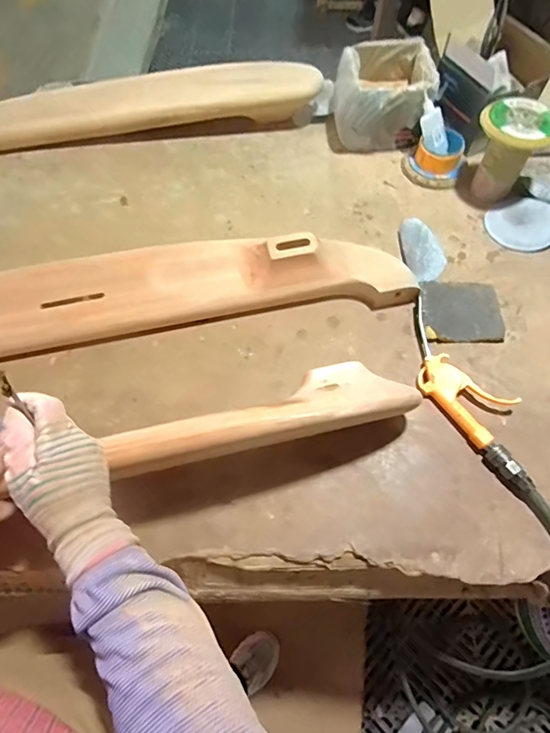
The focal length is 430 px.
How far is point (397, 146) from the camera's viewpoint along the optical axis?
802mm

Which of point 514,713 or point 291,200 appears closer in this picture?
point 291,200

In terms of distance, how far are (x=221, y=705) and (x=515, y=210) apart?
0.790 meters

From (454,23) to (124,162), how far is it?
614 mm

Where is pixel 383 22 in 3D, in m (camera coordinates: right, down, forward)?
(0.208, -0.661, 0.829)

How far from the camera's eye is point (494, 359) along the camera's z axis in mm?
617

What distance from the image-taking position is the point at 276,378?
616 mm

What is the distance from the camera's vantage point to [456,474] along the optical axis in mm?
558

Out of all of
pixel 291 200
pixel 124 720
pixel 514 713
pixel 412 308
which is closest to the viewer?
pixel 124 720

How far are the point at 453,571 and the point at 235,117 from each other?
85.3cm

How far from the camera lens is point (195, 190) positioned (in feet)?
2.581

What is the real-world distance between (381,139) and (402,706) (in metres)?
1.308

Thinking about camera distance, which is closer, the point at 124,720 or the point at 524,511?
the point at 124,720

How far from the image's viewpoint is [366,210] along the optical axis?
2.428 feet

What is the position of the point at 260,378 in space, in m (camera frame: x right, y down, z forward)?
(-0.021, 0.017, 0.616)

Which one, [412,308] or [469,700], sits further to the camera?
[469,700]

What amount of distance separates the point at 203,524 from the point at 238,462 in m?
0.086

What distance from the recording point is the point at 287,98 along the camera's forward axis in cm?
82.1

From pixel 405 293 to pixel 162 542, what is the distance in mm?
473

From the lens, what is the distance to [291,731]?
1071 millimetres

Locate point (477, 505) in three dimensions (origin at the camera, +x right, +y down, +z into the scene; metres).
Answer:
(0.252, 0.173, 0.538)

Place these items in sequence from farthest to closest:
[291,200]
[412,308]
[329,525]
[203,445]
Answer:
[291,200], [412,308], [329,525], [203,445]

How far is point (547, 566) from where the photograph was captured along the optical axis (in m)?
0.503
